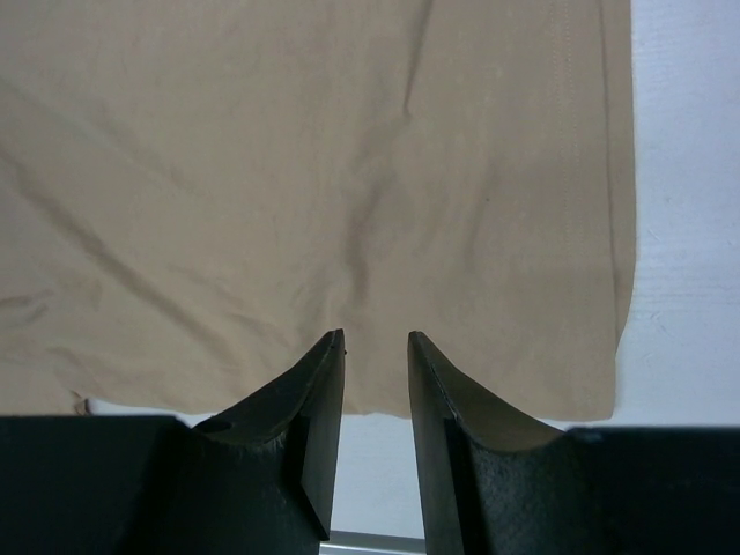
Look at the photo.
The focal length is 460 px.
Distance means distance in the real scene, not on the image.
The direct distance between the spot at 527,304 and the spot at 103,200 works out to 285 millimetres.
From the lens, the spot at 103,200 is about 306 millimetres away.
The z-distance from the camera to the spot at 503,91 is 232 millimetres.
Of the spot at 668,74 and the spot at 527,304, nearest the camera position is the spot at 668,74.
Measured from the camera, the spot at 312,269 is 286 millimetres away.
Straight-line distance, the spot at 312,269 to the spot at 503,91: 149 millimetres.
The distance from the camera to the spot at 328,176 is 266 millimetres.
